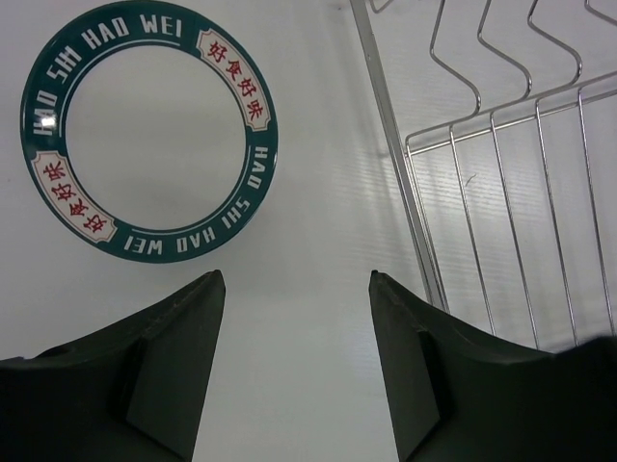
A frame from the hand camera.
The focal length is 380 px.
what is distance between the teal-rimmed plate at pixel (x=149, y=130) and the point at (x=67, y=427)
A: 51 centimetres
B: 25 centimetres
B
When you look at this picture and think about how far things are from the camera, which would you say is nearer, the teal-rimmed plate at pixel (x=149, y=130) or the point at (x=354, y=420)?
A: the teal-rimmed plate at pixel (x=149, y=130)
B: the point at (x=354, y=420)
A
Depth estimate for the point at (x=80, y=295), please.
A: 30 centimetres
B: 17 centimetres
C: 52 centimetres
A
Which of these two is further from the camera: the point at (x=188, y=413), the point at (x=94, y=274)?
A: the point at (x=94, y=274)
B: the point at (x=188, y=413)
A
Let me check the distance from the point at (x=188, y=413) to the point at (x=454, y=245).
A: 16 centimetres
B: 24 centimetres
B
